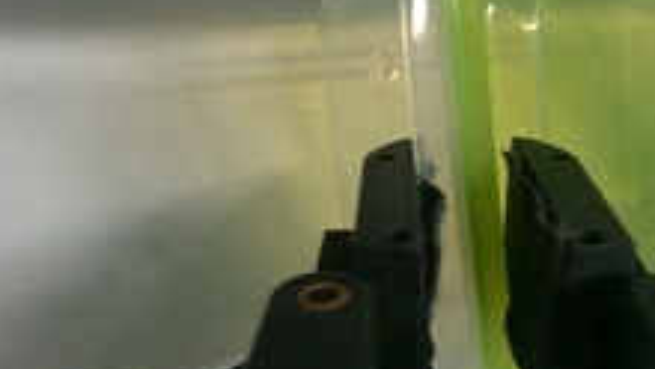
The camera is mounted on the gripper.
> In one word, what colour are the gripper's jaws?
Black
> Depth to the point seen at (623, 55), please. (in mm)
171 millimetres
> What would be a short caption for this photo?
Gripper jaws beside clear and green plastic
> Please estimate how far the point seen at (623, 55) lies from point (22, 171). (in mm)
150 millimetres
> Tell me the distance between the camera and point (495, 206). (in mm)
94 millimetres
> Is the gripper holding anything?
Its jaws are apart on either side of a clear and green plastic edge, and they don't look closed on it.
